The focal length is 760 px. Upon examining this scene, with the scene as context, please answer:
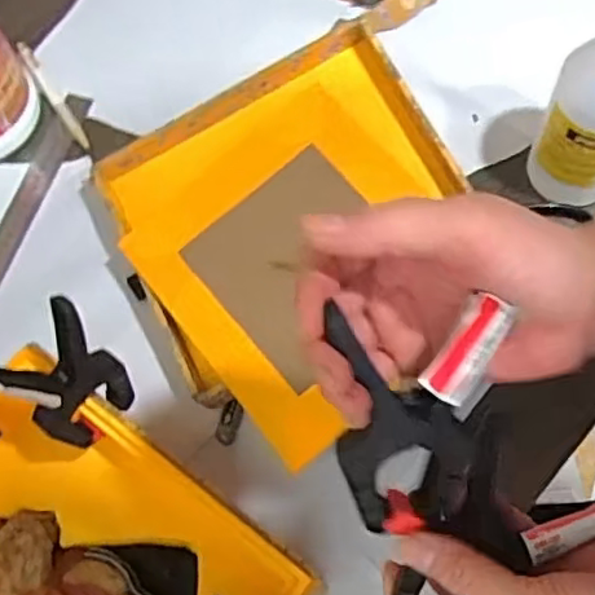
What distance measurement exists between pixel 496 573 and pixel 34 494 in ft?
1.156

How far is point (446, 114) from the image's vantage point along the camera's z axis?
0.705 metres

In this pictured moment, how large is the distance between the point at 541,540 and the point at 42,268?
0.491 meters

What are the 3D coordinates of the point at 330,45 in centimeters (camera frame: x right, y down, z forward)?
(2.9, -20.6, 65.0)

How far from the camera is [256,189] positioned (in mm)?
603

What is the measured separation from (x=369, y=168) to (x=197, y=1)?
0.318 m

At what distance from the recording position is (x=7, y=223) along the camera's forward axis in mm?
712

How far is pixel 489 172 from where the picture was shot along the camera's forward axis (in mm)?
691

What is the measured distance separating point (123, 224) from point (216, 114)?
4.74 inches

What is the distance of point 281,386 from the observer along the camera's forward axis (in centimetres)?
55.1

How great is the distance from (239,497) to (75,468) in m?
0.120

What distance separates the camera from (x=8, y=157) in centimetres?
72.3

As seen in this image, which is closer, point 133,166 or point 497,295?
point 497,295

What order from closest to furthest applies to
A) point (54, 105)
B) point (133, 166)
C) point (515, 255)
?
point (515, 255)
point (133, 166)
point (54, 105)

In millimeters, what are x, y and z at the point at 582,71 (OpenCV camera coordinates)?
(211, -165, 562)

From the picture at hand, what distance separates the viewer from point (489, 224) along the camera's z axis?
10.60 inches

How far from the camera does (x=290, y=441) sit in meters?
0.536

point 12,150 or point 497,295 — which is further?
point 12,150

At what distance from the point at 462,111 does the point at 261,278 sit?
0.884ft

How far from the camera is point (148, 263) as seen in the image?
24.02 inches

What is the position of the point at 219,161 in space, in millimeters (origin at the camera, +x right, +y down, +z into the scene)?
(-61, -106, 622)

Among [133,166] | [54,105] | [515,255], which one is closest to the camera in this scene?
[515,255]
